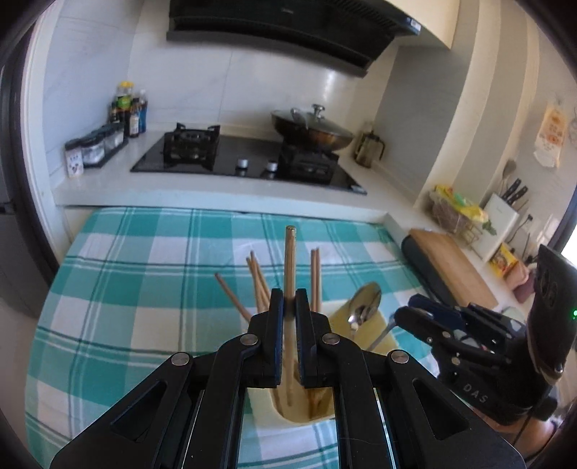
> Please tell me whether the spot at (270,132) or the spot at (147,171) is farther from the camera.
the spot at (270,132)
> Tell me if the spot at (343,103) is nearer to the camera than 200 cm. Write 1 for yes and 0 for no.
1
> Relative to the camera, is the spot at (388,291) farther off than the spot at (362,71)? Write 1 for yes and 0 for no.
0
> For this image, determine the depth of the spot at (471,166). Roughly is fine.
66 cm
